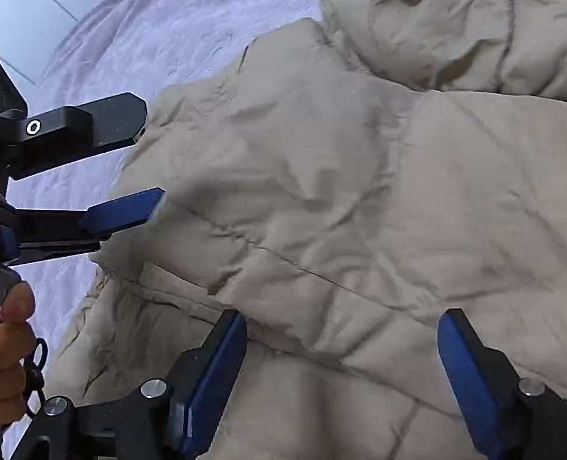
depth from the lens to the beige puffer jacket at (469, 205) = 154 mm
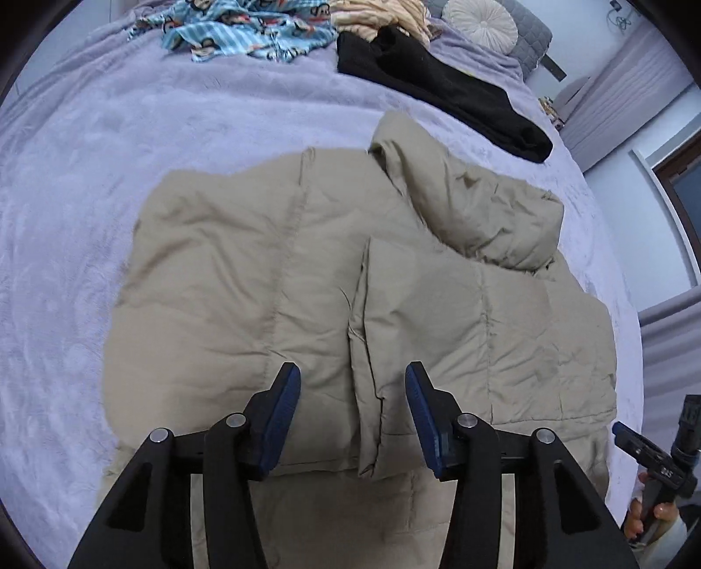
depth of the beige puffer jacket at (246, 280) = 140 mm
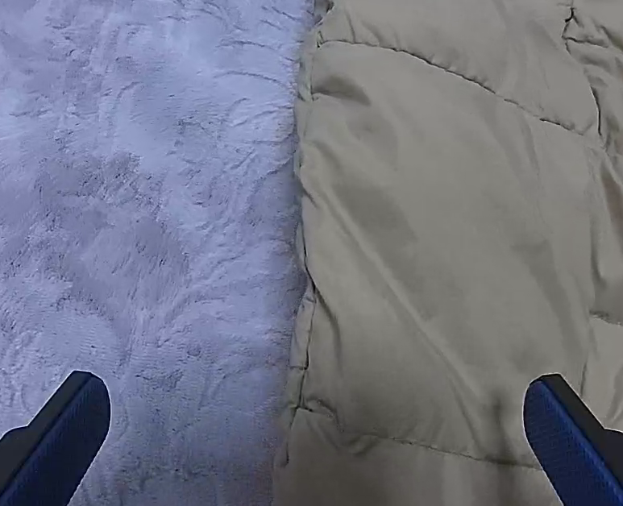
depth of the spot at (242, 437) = 175 mm
